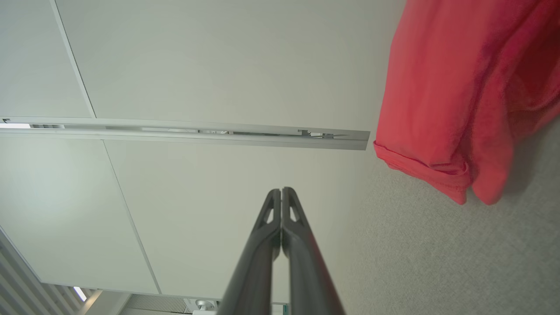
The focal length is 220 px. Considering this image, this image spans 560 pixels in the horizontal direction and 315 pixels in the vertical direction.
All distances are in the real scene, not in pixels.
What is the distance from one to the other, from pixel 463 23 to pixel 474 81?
4.4cm

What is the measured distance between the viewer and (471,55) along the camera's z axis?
0.441 feet

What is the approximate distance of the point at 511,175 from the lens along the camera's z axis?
14.9cm

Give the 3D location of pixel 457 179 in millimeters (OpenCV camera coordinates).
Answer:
(138, 4, 165)

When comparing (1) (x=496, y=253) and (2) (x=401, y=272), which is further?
(2) (x=401, y=272)

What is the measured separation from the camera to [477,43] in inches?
5.07

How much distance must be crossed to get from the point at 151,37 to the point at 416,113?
1.654 ft

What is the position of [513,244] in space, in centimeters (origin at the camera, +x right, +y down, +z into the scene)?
(16.7, 5.1, 14.6)

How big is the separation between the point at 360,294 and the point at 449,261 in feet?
0.866

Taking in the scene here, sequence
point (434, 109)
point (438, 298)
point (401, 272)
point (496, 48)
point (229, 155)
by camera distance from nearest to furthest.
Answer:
point (496, 48), point (434, 109), point (438, 298), point (401, 272), point (229, 155)

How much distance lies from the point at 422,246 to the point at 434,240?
0.075 ft

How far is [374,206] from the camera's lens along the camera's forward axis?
0.383 metres

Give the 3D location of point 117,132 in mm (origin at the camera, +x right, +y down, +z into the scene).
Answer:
(-417, -106, 542)

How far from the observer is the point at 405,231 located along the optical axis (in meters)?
0.276

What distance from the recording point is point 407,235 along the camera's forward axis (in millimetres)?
274

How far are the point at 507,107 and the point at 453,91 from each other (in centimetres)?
3.3

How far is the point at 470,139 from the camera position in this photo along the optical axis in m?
0.152

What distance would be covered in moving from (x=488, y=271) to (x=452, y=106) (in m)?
0.134

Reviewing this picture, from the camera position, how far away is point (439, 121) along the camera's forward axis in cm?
15.9

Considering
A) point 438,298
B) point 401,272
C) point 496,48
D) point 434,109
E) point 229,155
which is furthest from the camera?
point 229,155

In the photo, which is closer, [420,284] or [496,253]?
[496,253]

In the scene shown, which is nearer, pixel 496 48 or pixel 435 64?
pixel 496 48

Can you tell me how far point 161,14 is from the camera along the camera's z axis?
16.45 inches
